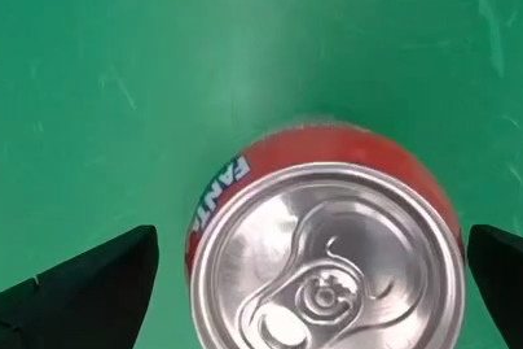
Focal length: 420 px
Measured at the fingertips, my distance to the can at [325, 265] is 0.6 cm.
